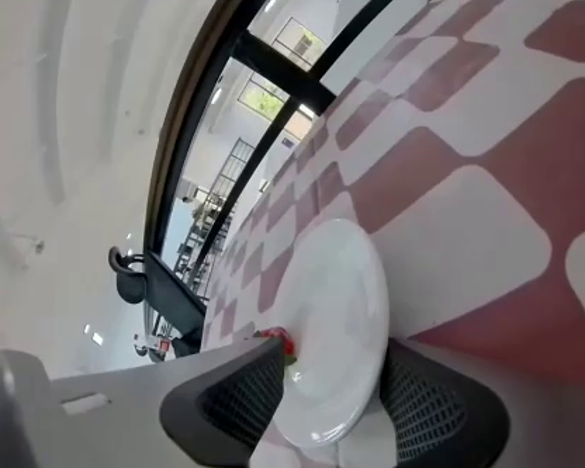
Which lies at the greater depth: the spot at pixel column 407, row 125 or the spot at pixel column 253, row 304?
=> spot at pixel column 253, row 304
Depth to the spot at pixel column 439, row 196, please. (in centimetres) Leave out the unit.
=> 10.2
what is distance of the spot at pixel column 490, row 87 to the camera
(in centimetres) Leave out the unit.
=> 8.5
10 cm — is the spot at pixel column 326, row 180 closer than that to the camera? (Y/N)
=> N
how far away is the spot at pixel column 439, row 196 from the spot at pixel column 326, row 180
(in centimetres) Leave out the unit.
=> 14.7
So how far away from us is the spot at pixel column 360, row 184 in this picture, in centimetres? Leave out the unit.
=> 17.6
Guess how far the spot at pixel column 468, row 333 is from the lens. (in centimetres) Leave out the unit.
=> 6.6
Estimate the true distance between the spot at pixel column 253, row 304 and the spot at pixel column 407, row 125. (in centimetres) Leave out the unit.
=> 27.4
